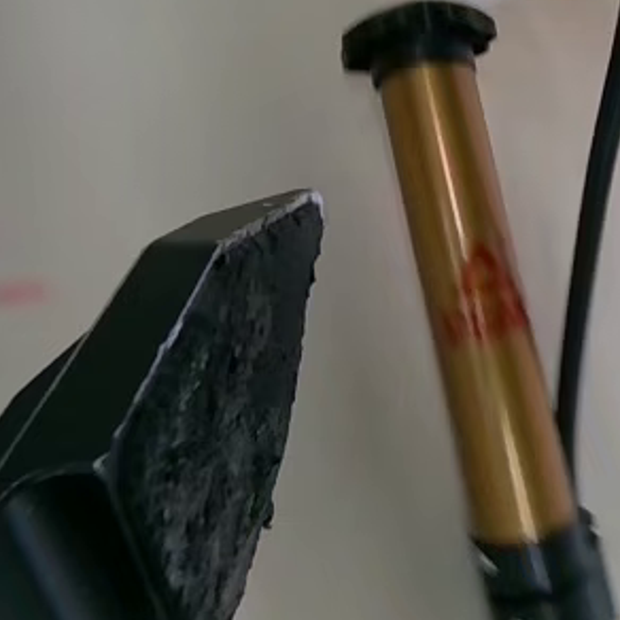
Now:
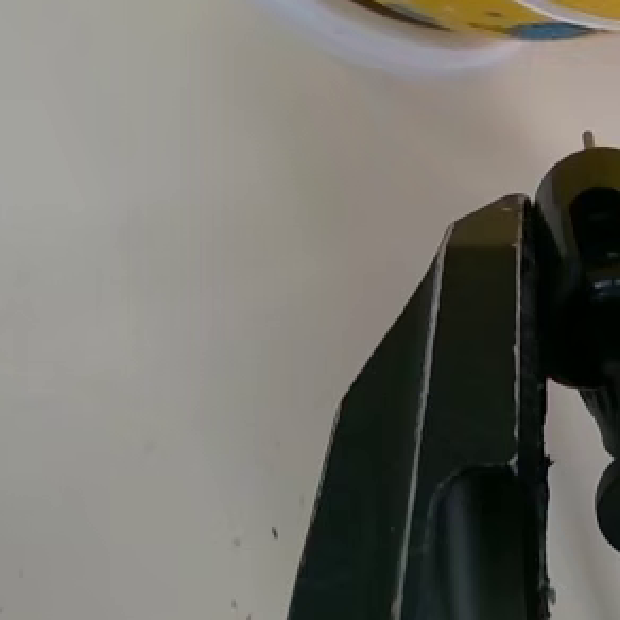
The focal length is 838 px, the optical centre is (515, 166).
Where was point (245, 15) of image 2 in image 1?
out of view
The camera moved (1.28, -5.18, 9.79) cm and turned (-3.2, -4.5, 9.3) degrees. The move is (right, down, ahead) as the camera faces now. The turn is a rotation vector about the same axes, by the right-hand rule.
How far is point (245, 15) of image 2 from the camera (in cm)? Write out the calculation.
Same point in image 1: out of view, so can't triangulate
Depth by eye ~ 19.9 cm
